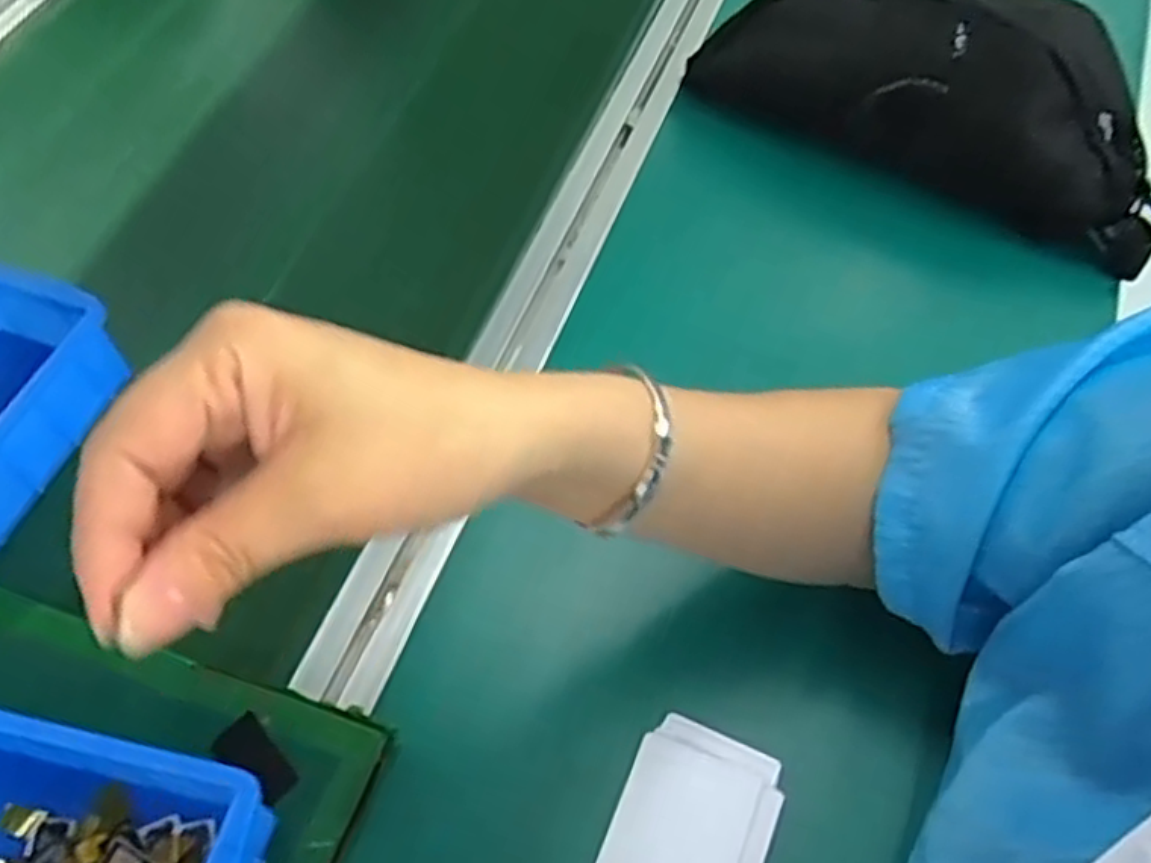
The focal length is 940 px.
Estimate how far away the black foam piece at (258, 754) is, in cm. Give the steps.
Edges: (225, 728), (290, 793)
Physical span ≈ 3.8 cm
Span in pixels = √((290 − 225)² + (793 − 728)²) = 92 px
Depth = focal length × physical span / span in pixels = 940 × 3.8 / 92 = 38.8 cm
